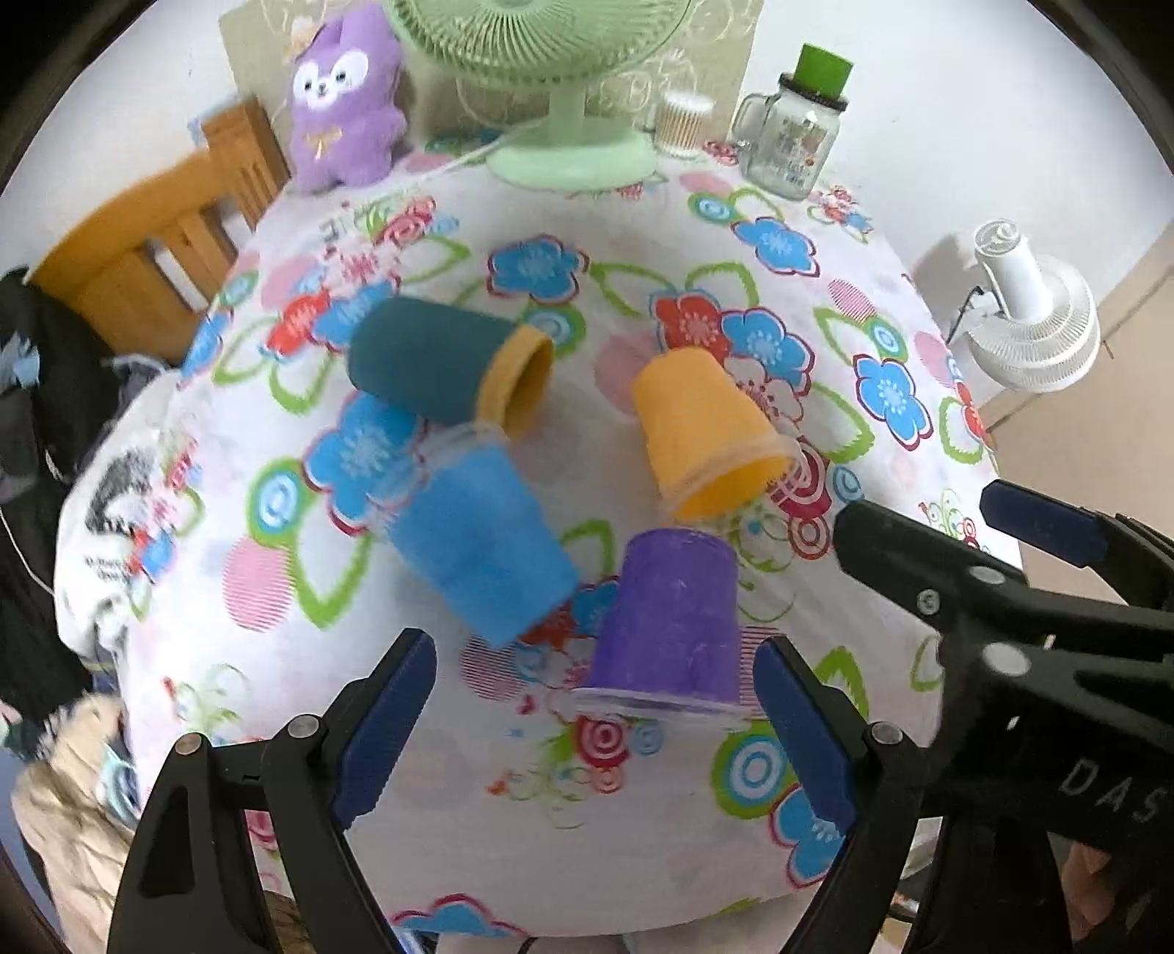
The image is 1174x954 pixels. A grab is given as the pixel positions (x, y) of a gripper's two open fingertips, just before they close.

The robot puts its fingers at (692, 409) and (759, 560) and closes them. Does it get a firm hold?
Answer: No

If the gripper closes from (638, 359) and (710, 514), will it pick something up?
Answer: Yes

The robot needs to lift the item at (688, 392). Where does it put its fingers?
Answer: [[649, 357], [751, 500]]

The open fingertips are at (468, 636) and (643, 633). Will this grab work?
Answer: No

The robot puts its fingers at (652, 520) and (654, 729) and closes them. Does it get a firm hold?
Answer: Yes

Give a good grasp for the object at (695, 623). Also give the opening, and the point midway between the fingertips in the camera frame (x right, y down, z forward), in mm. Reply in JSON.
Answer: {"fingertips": [[577, 612], [748, 633]], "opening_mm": 74, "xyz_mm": [31, 47, 182]}

